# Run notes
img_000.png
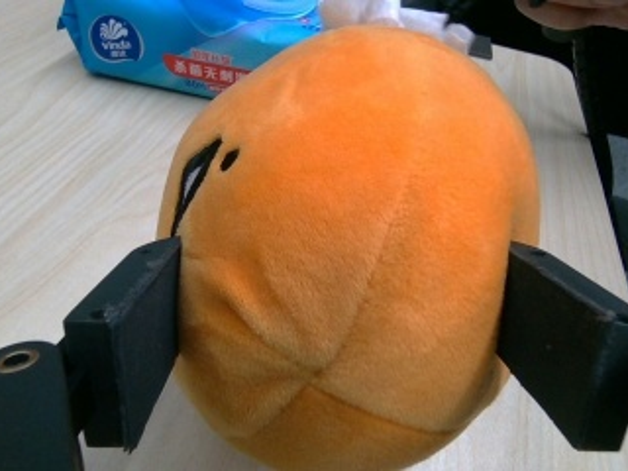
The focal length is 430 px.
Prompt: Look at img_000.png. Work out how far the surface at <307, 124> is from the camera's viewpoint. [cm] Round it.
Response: 7 cm, roughly.

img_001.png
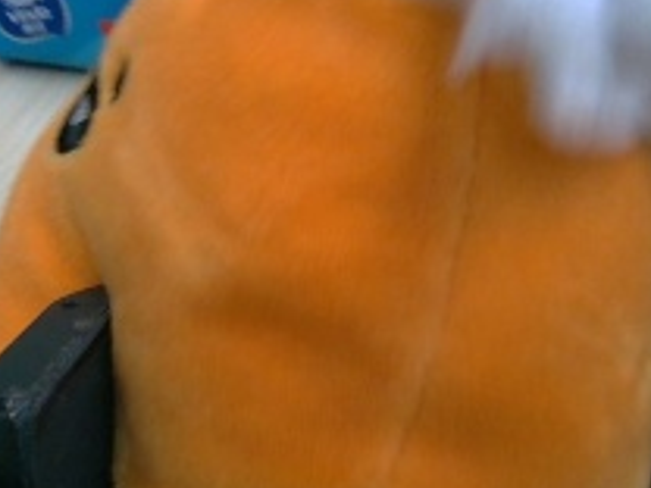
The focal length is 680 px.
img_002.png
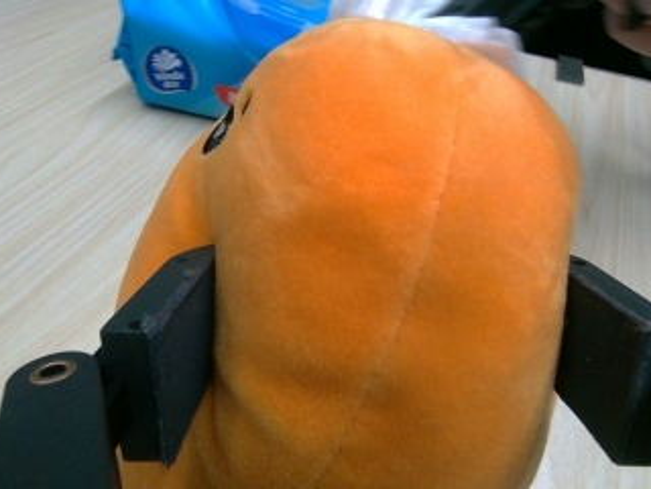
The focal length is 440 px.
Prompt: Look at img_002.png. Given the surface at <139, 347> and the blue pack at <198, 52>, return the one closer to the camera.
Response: The surface at <139, 347> is the nearer one.

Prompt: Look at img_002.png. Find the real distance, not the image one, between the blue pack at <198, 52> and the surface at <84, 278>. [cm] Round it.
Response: Estimated: 14 cm.

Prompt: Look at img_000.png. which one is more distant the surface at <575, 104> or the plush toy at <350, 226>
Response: My answer is the surface at <575, 104>.

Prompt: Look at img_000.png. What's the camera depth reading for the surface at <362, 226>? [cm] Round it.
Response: Close to 7 cm.

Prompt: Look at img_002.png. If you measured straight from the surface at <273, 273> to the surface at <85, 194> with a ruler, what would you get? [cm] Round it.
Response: The distance is about 20 cm.

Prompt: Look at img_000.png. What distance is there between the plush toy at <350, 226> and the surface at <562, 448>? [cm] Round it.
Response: Straight line: 15 cm.

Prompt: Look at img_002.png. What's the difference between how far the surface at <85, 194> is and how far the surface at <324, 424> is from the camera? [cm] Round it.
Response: by 16 cm

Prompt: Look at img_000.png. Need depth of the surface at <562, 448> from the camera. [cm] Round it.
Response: Depth: 16 cm.

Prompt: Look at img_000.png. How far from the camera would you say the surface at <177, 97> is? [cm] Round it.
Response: That's 28 cm.

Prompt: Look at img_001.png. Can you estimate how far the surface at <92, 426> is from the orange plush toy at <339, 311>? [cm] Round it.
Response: About 3 cm, straight-line.

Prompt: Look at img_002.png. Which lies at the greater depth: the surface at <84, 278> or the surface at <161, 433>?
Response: The surface at <84, 278>.

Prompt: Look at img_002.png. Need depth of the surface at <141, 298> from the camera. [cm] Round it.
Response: Around 7 cm.

